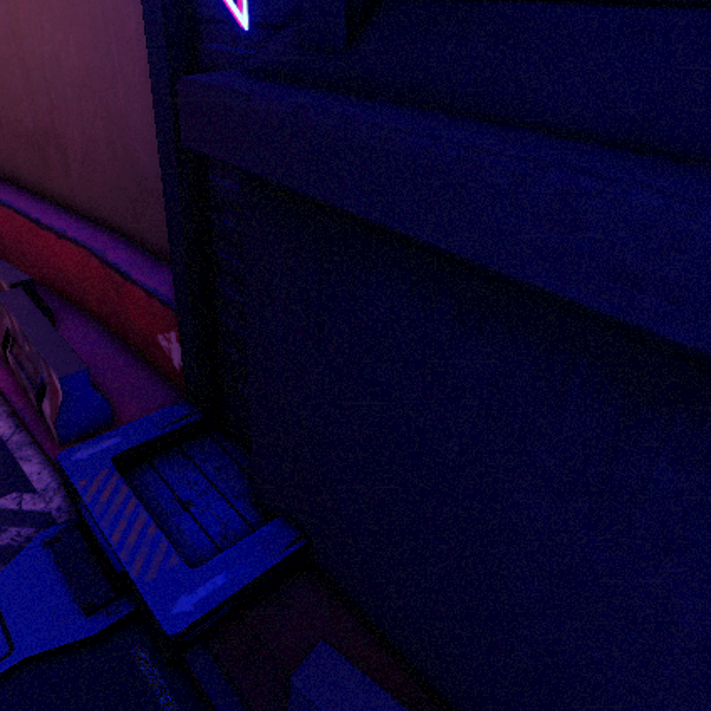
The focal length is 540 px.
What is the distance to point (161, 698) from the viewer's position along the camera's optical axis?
13.9ft

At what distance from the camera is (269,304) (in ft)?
13.3

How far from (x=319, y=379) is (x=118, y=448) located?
3000 millimetres

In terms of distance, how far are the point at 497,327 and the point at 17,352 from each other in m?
6.59

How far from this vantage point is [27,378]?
21.6 ft

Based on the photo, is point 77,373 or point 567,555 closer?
point 567,555

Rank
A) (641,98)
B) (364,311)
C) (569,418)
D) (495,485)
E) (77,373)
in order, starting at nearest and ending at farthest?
(641,98) < (569,418) < (495,485) < (364,311) < (77,373)

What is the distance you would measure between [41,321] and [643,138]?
6.89m

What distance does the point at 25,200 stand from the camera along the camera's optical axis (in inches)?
362

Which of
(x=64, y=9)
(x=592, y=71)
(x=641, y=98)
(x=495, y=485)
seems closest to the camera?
(x=641, y=98)

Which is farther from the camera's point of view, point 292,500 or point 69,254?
point 69,254

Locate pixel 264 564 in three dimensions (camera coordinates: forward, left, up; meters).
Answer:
(4.72, 0.78, -1.75)

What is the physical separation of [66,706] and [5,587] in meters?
1.24

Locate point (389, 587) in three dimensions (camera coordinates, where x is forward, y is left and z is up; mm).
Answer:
(4148, -257, -1713)

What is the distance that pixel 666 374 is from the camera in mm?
2070

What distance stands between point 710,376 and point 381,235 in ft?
5.51

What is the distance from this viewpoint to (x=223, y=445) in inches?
245

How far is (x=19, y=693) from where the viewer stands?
421 centimetres

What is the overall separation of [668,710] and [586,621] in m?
0.47

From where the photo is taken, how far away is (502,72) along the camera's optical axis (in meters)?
2.26

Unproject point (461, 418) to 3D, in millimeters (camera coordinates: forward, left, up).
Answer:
(2970, -583, -332)

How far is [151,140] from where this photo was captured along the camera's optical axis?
21.2 ft

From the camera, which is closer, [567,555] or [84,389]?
[567,555]
